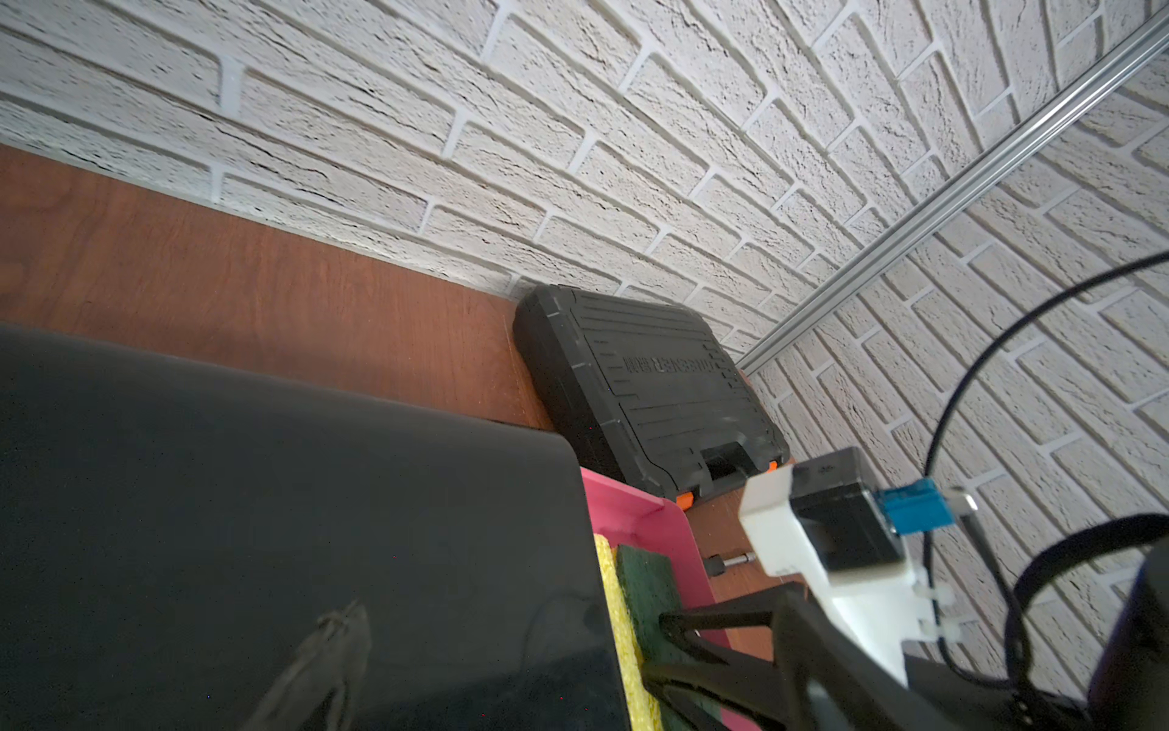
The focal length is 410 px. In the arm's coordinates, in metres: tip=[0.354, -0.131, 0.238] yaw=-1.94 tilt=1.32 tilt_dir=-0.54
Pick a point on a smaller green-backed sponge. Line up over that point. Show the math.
Smaller green-backed sponge: at (646, 583)
Going straight down, the gripper lands at: (480, 664)
Error right in the picture ≈ 0.129 m
Error up in the picture ≈ 0.068 m
Picture right, in the arm's axes = (cos(yaw), sin(yaw)) = (cos(-1.94), sin(-1.94)) = (-0.361, -0.933)
Picture up, in the arm's axes = (-sin(yaw), cos(yaw)) = (0.933, -0.361)
Move = error right × picture right + error up × picture up = 0.129 × (-0.361, -0.933) + 0.068 × (0.933, -0.361) = (0.017, -0.145) m
Target = tip + move = (0.354, -0.131) + (0.017, -0.145) = (0.371, -0.276) m
Length of the move = √(0.017² + (-0.145)²) = 0.146 m
Lined up to begin with (within 0.02 m)? 0.146 ≥ 0.02, so no
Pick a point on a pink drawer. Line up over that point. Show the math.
Pink drawer: at (637, 513)
Going straight down, the gripper lands at: (480, 664)
Error right in the picture ≈ 0.133 m
Error up in the picture ≈ 0.117 m
Picture right, in the arm's axes = (cos(yaw), sin(yaw)) = (cos(-1.94), sin(-1.94)) = (-0.361, -0.933)
Picture up, in the arm's axes = (-sin(yaw), cos(yaw)) = (0.933, -0.361)
Move = error right × picture right + error up × picture up = 0.133 × (-0.361, -0.933) + 0.117 × (0.933, -0.361) = (0.061, -0.166) m
Target = tip + move = (0.354, -0.131) + (0.061, -0.166) = (0.415, -0.297) m
Length of the move = √(0.061² + (-0.166)²) = 0.177 m
Lined up to begin with (within 0.02 m)? 0.177 ≥ 0.02, so no
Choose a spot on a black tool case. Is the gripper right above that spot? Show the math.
Black tool case: at (646, 385)
Going straight down, the gripper lands at: (480, 664)
Error right in the picture ≈ 0.197 m
Error up in the picture ≈ 0.298 m
Picture right, in the arm's axes = (cos(yaw), sin(yaw)) = (cos(-1.94), sin(-1.94)) = (-0.361, -0.933)
Picture up, in the arm's axes = (-sin(yaw), cos(yaw)) = (0.933, -0.361)
Move = error right × picture right + error up × picture up = 0.197 × (-0.361, -0.933) + 0.298 × (0.933, -0.361) = (0.207, -0.291) m
Target = tip + move = (0.354, -0.131) + (0.207, -0.291) = (0.561, -0.422) m
Length of the move = √(0.207² + (-0.291)²) = 0.357 m
Lined up (within 0.02 m)? 0.357 ≥ 0.02, so no
